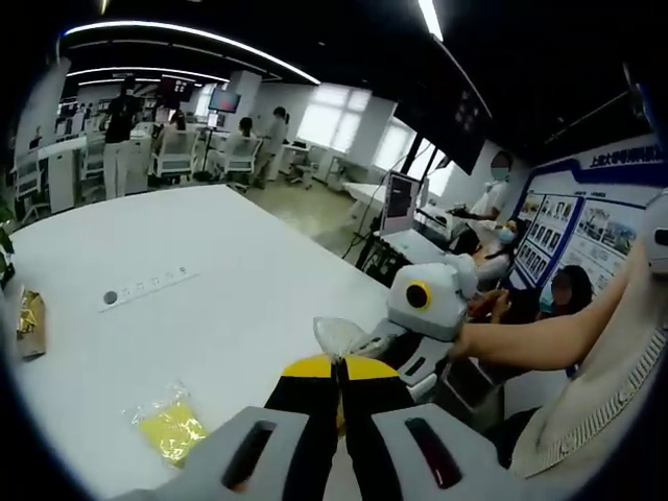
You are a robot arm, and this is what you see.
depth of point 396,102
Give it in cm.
It's 403.1cm away.

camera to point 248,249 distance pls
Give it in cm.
Around 64.8cm.

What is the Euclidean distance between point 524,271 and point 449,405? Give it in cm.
About 215.9cm apart.

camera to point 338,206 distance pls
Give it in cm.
430.4cm from the camera.

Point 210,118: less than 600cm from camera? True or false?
true

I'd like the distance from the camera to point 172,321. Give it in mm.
Point 172,321 sits about 332mm away.

